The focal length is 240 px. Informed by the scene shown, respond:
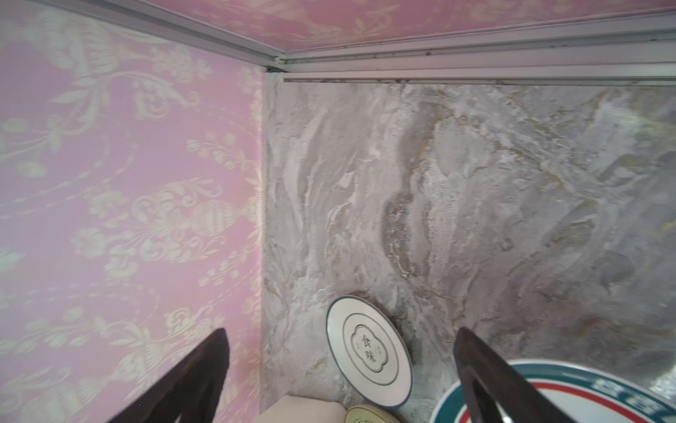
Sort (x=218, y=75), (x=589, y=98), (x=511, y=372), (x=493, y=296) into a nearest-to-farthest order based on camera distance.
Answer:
1. (x=511, y=372)
2. (x=589, y=98)
3. (x=493, y=296)
4. (x=218, y=75)

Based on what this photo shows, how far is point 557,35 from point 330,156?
29.8cm

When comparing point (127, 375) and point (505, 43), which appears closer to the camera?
point (505, 43)

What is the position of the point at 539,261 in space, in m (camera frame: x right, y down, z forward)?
(0.202, 0.052, 0.240)

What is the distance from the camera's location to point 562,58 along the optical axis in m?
0.220

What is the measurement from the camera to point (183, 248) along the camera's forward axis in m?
0.507

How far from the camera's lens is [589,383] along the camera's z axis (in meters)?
0.224

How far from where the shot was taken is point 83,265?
1.299 ft

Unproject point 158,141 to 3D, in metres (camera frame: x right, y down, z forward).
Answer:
(-0.325, -0.108, 0.423)

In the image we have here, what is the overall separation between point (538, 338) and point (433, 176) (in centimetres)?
19.5

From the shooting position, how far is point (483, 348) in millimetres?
80

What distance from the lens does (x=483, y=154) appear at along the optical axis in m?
0.259

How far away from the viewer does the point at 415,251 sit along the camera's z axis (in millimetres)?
331

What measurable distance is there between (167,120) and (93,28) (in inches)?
5.25

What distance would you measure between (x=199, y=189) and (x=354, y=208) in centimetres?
33.7

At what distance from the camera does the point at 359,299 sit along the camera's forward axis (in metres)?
0.393

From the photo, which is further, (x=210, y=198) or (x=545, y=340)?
(x=210, y=198)
